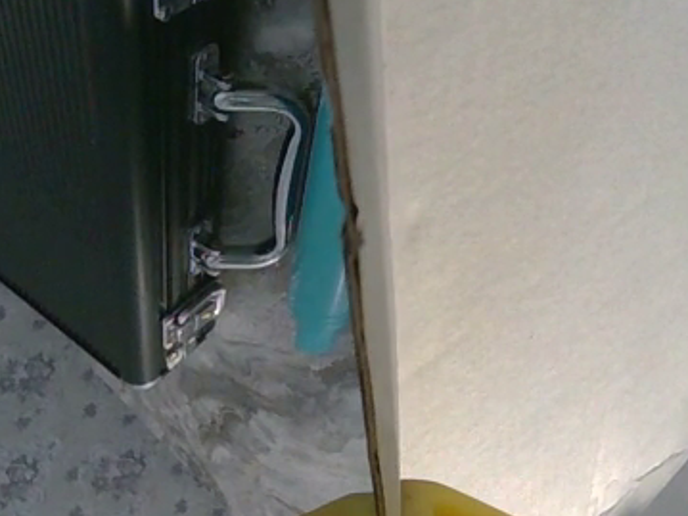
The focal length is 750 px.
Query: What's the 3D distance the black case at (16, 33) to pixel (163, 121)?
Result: 5.8 cm
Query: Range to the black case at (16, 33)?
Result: 26.7 cm
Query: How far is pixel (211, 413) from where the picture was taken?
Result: 53.6 cm
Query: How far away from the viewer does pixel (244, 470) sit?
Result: 56.3 cm
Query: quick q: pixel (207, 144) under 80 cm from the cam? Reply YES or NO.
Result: YES
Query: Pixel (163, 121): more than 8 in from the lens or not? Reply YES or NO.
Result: YES
